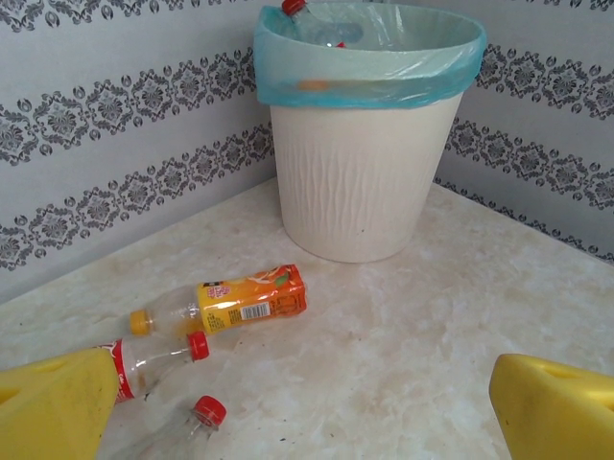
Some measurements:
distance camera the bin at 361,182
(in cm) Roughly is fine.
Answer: That's 46 cm.
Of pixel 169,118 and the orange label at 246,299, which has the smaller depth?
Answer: The orange label at 246,299.
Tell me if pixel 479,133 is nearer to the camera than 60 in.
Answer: yes
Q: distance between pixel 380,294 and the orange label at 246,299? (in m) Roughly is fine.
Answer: That's roughly 0.19 m.
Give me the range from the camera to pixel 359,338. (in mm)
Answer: Approximately 459 mm.
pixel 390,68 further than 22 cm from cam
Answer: yes
